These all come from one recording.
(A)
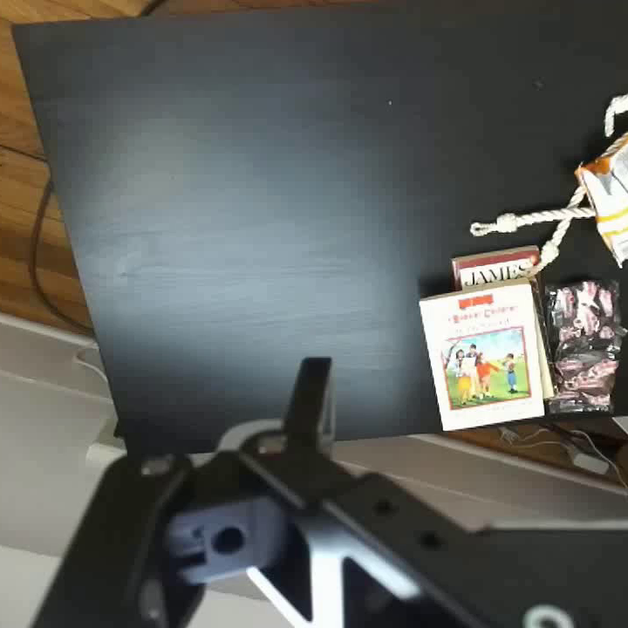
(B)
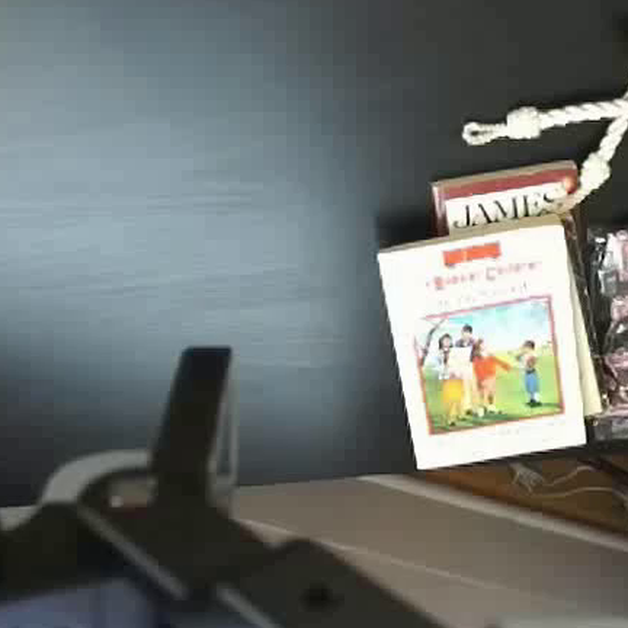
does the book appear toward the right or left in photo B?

right

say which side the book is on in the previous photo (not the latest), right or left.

right

